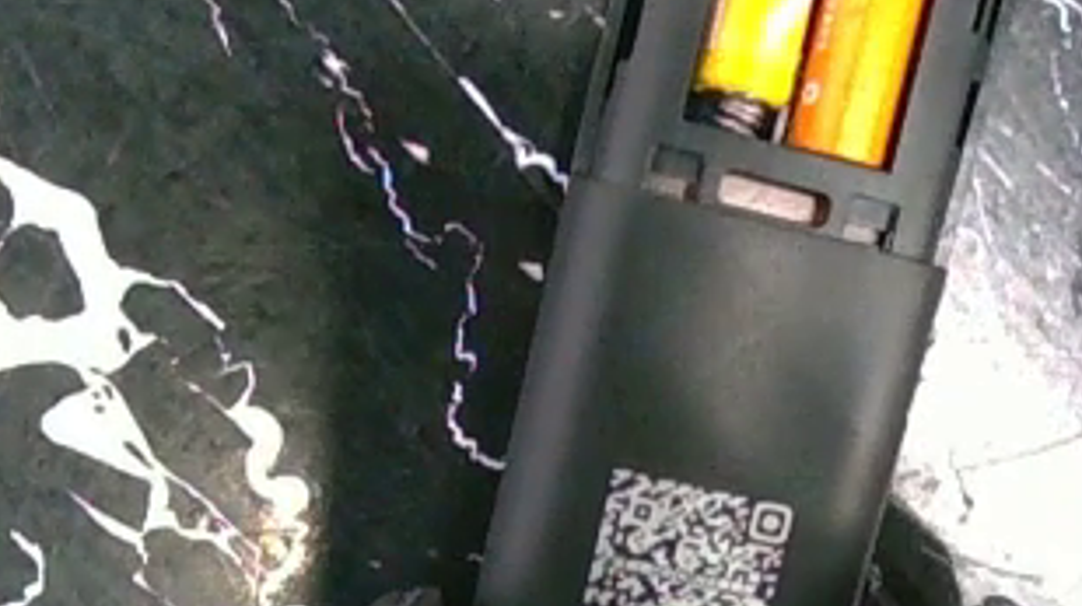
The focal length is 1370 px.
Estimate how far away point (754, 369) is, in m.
0.13
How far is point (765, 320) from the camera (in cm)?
13.0
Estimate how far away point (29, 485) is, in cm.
14.6
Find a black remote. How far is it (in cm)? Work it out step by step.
Position in the image: (712, 443)
Edge pixels: (549, 269), (921, 357)
Span in pixels = sqrt((921 - 549)^2 + (357 - 269)^2) = 382 px
True span: about 3.7 cm
Depth = focal length * true span / span in pixels = 1370 * 3.7 / 382 = 13.3 cm
